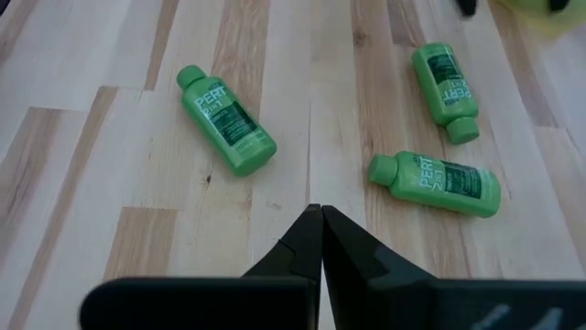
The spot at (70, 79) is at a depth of 246 millimeters.
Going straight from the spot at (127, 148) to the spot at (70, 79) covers 86 millimeters.
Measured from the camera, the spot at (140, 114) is 241 millimeters away.
